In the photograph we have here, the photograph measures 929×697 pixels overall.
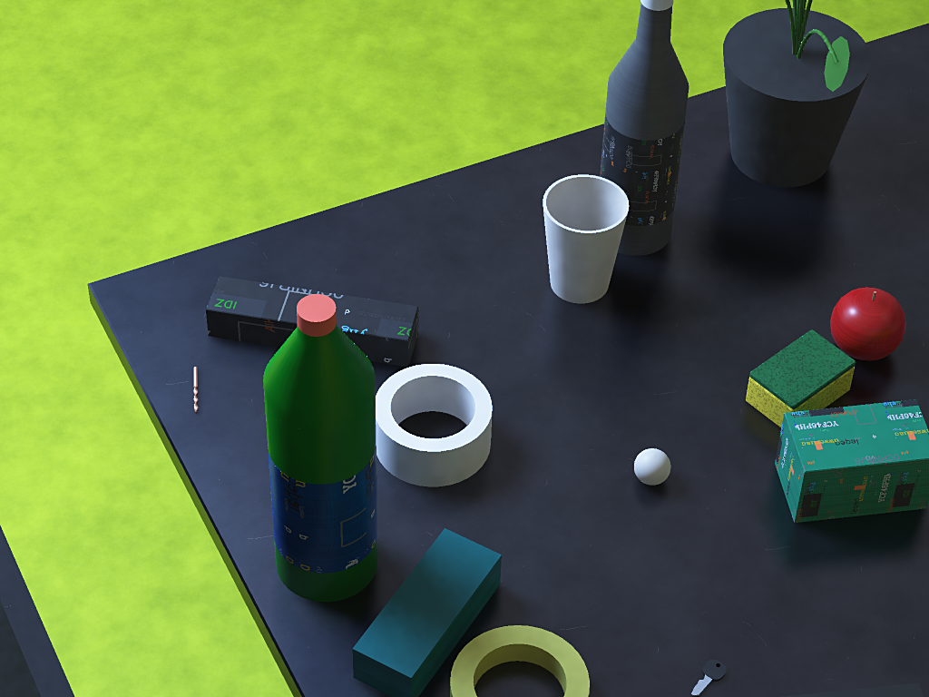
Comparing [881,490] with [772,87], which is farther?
[772,87]

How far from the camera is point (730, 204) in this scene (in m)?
2.22

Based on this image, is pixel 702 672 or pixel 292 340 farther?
pixel 702 672

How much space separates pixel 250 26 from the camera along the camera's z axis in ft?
12.78

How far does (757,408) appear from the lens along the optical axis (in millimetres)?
2025

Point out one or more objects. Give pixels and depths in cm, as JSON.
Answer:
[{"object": "box", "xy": [854, 460], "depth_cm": 189.5}]

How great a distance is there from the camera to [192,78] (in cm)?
379.3

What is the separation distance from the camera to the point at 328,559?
1825 mm

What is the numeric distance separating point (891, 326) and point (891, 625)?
309mm

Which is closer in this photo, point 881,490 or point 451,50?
point 881,490

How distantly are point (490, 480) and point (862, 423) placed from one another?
332mm

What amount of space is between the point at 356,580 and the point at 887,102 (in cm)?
85.6

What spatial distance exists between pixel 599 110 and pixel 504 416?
1.81 metres

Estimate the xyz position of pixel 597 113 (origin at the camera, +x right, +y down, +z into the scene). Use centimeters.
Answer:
(22.7, -40.0, 374.8)

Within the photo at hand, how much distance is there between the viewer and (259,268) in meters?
2.15

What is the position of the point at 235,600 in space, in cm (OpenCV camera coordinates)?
(-31.5, 34.7, 302.2)

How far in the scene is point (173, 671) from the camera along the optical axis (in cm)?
293.8

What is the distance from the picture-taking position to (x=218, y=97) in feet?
12.33
